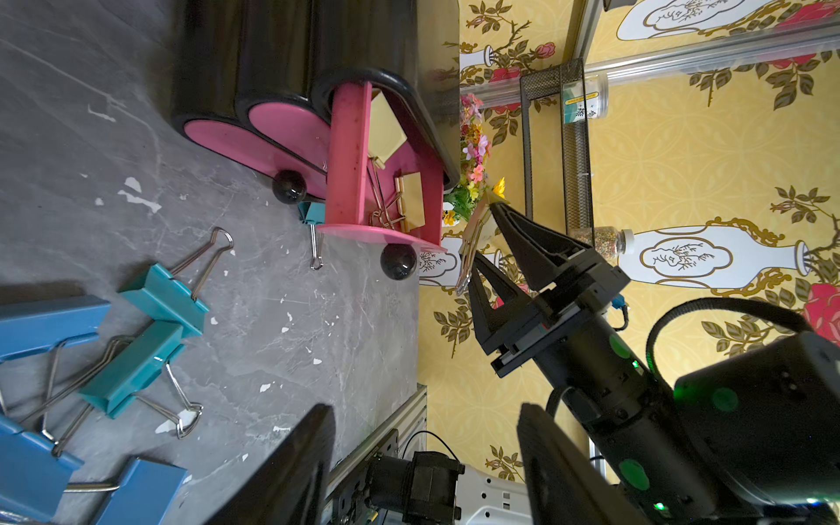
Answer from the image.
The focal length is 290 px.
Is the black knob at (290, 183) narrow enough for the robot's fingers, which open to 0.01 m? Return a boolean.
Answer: False
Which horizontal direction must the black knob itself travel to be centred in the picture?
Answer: Right
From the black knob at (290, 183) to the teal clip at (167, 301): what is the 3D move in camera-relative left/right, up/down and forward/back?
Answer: Left by 0.048 m, down by 0.091 m, back by 0.075 m
